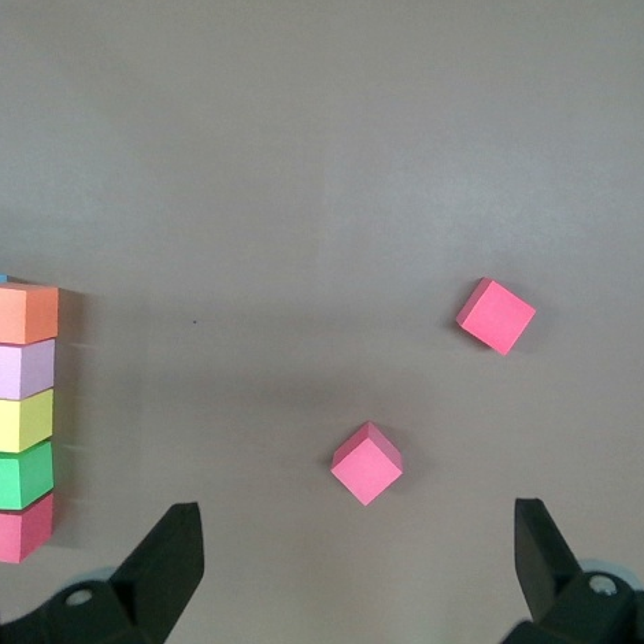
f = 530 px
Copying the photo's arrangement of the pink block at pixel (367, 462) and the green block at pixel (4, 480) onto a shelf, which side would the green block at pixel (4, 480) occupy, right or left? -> left
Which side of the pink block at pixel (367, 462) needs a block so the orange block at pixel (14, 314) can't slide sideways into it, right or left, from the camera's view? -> left
